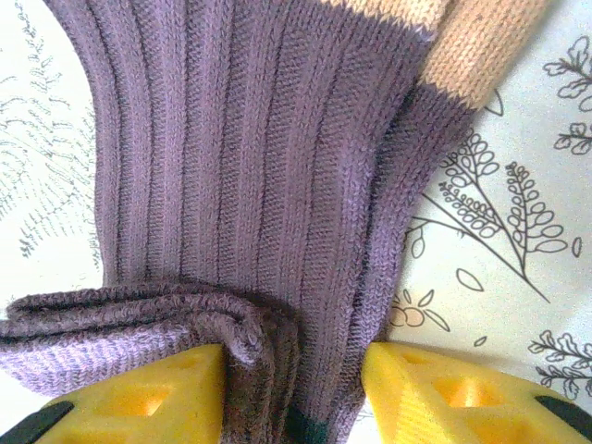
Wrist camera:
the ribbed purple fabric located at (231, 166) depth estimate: 88 mm
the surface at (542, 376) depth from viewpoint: 76 mm
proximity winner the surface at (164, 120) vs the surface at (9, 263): The surface at (164, 120)
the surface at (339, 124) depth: 74 mm
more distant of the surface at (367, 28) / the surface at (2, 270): The surface at (2, 270)
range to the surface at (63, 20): 97 mm
